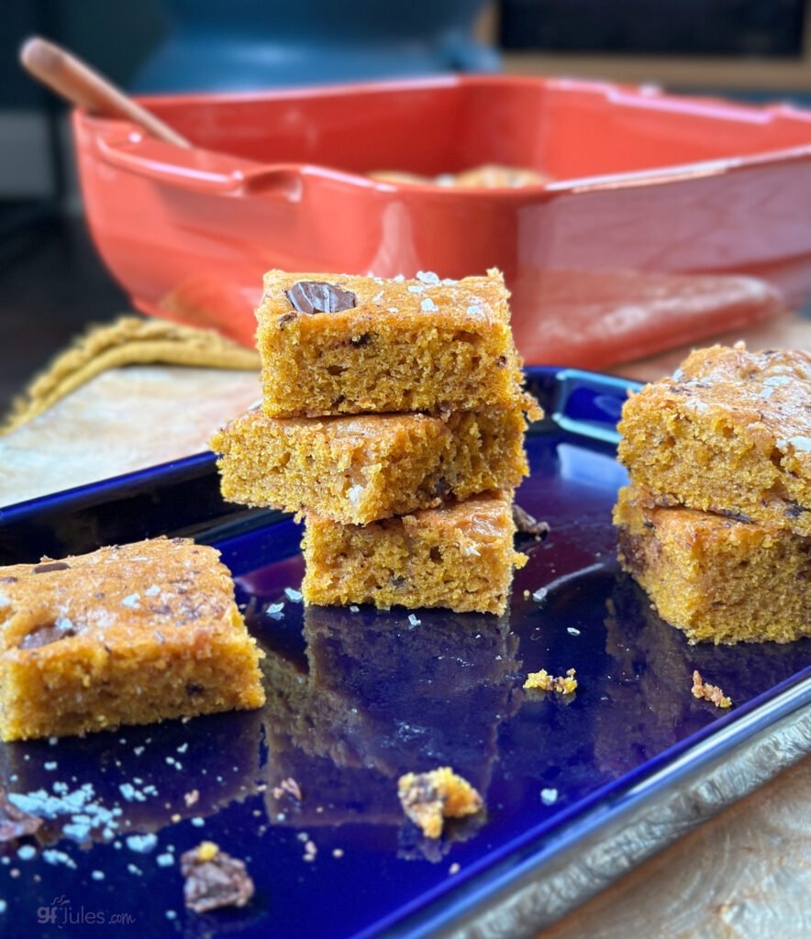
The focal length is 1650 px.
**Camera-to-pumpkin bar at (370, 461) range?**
321 millimeters

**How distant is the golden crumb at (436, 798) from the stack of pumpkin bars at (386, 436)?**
77 millimeters

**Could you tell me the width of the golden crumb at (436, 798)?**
14 millimeters

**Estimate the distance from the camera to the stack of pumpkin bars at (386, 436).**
322 millimeters

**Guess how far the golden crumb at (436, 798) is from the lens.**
276 millimeters

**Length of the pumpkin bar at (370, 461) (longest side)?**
61 millimeters

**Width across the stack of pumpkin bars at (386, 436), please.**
65 millimeters

